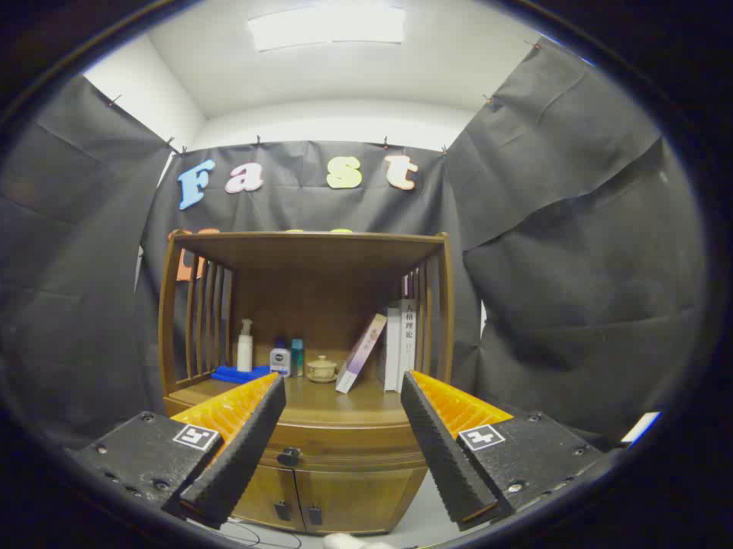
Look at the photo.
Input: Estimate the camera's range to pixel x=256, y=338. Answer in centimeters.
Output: Roughly 68.8 cm.
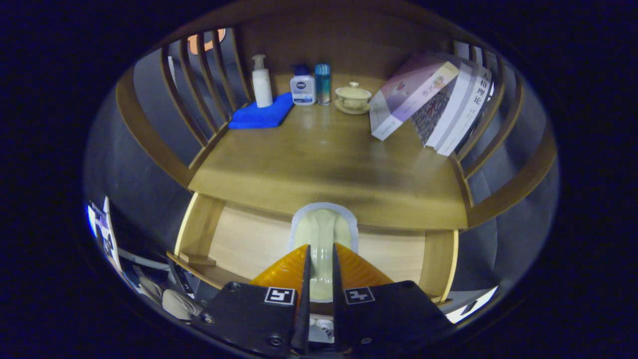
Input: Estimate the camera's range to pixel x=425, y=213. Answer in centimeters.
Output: Roughly 20.8 cm.
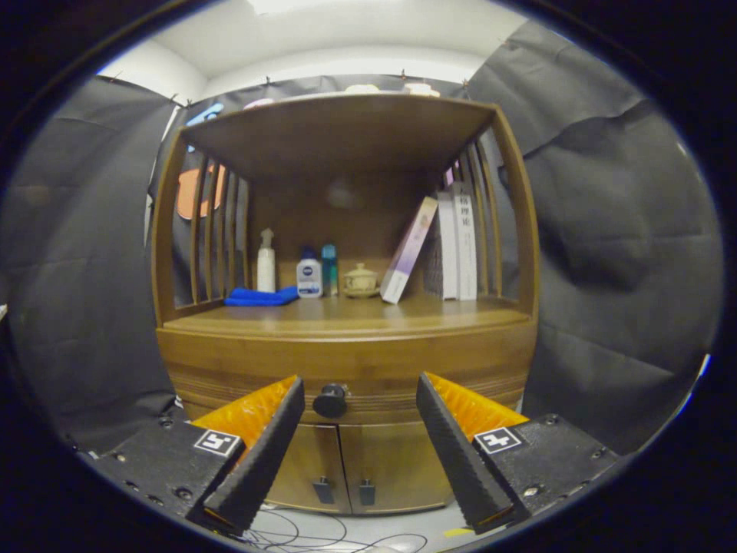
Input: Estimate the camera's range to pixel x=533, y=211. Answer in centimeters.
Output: Roughly 26.8 cm.
